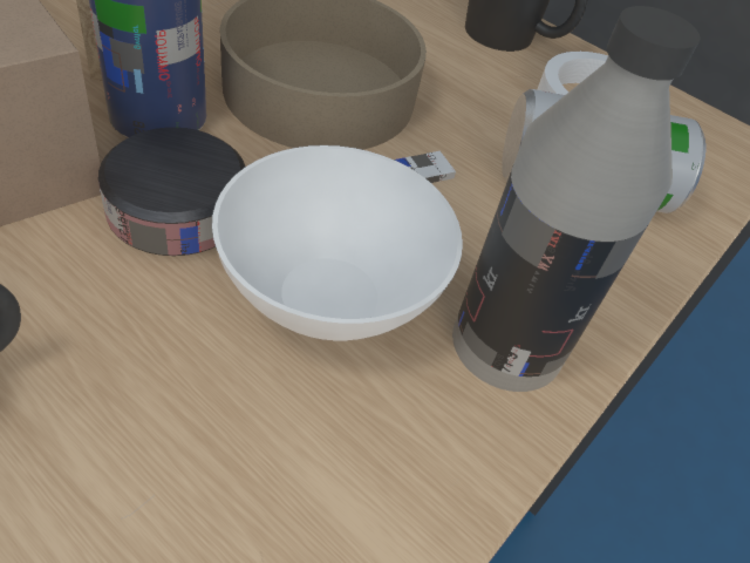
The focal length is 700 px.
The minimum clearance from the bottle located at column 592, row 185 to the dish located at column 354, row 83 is 152 millimeters.
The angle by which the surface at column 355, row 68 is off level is 0 deg.
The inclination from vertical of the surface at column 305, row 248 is 43 deg.
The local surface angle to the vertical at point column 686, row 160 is 43 deg.
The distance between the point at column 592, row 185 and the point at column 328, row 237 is 184 millimeters.
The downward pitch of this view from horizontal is 48 deg.
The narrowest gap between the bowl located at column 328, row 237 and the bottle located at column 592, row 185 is 9 millimeters.
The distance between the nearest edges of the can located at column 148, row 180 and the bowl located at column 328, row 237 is 16 millimeters.
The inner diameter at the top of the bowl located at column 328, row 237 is 125 millimeters.
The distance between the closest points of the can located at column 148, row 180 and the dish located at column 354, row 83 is 51 millimeters.
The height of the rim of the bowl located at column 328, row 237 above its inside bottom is 56 millimeters.
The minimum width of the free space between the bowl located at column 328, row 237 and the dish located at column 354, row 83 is 69 millimeters.
